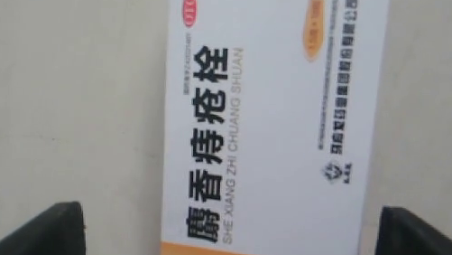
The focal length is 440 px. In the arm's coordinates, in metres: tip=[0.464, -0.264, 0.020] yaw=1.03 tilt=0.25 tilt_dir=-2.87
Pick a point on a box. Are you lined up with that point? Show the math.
Box: pixel (275, 42)
Going straight down, the gripper lands at: (242, 224)
Gap right in the image ≈ 0.009 m
Gap up in the image ≈ 0.052 m
Image right, in the arm's axes = (cos(yaw), sin(yaw)) = (cos(1.03), sin(1.03)) = (0.515, 0.857)
Image up, in the arm's axes = (-sin(yaw), cos(yaw)) = (-0.857, 0.515)
Move = gap right * image right + gap up * image up = 0.009 * (0.515, 0.857) + 0.052 * (-0.857, 0.515) = (-0.040, 0.034) m
Target = tip + move = (0.464, -0.264) + (-0.040, 0.034) = (0.424, -0.230) m
Length of the move = sqrt((-0.040)^2 + 0.034^2) = 0.052 m
Lined up (within 0.02 m)? 0.052 >= 0.02, so no
